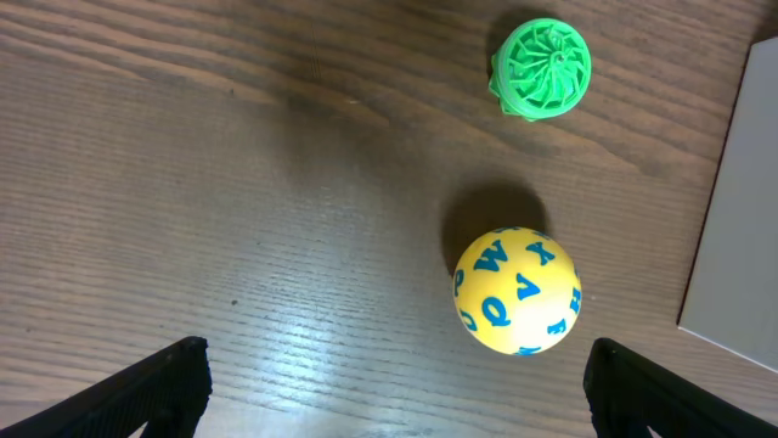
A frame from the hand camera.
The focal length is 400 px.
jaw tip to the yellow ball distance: 10.4 cm
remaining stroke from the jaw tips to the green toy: 15.0 cm
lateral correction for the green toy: Right 7.8 cm
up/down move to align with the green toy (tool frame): Up 5.6 cm
